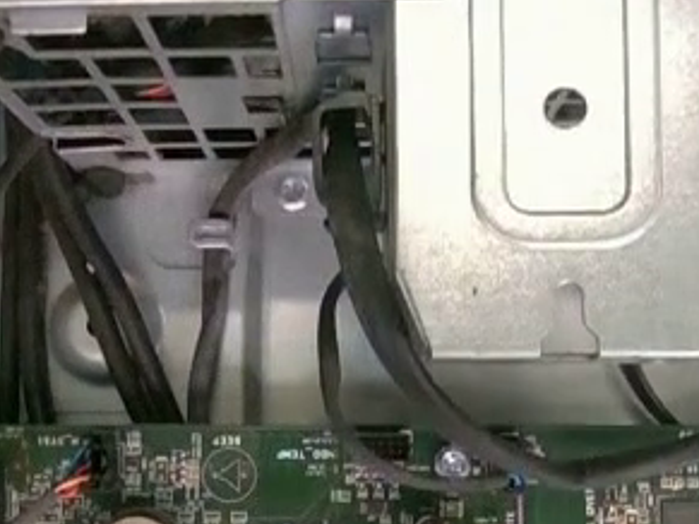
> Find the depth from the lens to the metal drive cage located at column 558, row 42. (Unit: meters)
0.14 meters
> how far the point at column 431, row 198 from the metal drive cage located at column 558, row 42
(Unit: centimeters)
3 centimeters
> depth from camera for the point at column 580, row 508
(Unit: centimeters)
21 centimeters
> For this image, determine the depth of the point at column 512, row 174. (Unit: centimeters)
14 centimeters
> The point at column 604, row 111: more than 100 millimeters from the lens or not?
yes
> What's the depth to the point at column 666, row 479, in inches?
8 inches
